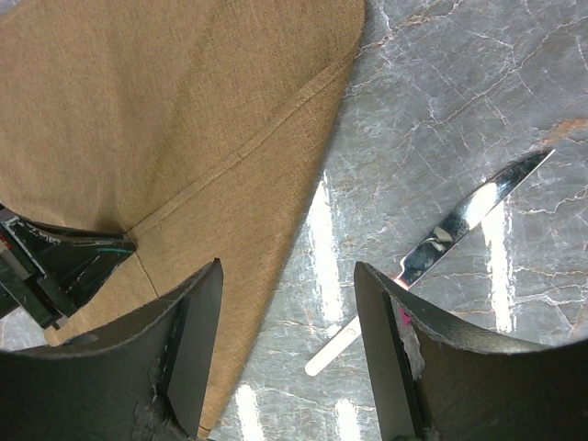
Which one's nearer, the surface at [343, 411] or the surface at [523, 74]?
the surface at [523, 74]

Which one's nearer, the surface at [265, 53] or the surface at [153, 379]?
the surface at [153, 379]

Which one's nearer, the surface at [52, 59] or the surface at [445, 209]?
the surface at [445, 209]

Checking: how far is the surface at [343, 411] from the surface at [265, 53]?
0.293 metres

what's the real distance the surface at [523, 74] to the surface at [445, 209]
0.089 metres

